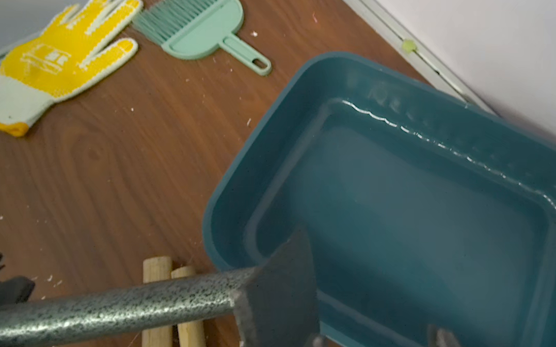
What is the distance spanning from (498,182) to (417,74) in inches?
6.97

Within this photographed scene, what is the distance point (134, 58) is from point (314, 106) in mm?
269

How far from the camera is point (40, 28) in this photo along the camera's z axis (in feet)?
1.94

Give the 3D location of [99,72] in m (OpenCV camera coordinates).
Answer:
(-0.218, -0.124, 0.520)

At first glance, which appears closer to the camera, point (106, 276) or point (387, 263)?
point (387, 263)

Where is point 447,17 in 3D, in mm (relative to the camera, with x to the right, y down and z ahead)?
(203, -177, 376)

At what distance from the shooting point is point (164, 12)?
0.54 meters

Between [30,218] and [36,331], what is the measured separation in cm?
29.1

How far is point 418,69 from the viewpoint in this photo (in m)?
0.44

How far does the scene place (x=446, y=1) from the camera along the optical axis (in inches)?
14.29

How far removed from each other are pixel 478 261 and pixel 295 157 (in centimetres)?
23.0

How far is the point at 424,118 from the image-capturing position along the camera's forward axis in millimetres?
370

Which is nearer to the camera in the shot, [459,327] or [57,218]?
[459,327]

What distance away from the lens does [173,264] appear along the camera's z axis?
0.41 meters

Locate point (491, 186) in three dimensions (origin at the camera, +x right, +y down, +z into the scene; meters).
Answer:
(0.245, 0.015, 0.354)

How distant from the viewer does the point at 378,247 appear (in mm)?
363

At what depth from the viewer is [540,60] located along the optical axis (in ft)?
0.96

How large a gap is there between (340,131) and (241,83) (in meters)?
0.16

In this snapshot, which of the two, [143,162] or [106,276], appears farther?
[143,162]

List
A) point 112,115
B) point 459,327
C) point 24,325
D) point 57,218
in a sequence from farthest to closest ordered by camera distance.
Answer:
point 112,115
point 57,218
point 459,327
point 24,325

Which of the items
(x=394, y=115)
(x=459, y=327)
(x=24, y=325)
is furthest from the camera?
(x=394, y=115)

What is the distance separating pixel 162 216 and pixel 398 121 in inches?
11.30

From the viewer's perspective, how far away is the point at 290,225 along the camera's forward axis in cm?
39.3
